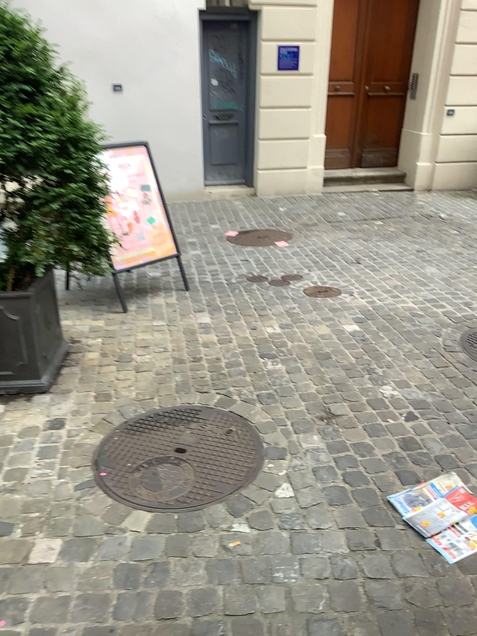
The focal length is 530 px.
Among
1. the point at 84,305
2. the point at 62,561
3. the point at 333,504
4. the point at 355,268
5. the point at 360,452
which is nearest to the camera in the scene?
the point at 62,561

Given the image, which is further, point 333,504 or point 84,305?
point 84,305

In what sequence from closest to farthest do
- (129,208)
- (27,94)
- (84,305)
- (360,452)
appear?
(360,452), (27,94), (129,208), (84,305)

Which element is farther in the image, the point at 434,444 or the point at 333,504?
the point at 434,444

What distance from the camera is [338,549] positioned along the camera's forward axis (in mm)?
1787

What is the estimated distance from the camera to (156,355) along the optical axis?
321cm

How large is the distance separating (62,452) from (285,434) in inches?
38.9

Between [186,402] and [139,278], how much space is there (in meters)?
2.07

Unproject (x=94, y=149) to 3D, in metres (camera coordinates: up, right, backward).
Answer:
(0.80, -0.71, -2.62)

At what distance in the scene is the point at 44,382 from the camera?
2773 mm

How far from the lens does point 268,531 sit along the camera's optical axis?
73.3 inches

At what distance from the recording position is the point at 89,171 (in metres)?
2.56

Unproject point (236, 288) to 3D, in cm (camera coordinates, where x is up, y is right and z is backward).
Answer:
(19, -1, -431)

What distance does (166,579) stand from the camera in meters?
1.68

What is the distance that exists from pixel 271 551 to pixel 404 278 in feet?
10.3

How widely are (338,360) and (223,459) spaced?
1099 millimetres

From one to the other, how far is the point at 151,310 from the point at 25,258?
1.47m

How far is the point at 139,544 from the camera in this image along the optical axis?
1815 millimetres

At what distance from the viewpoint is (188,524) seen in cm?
190

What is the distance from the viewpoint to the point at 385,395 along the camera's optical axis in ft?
8.87

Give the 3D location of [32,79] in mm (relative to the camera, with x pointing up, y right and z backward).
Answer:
(1047, -928, -2398)

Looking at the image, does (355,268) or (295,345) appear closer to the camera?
(295,345)

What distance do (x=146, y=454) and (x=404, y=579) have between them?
3.72 ft
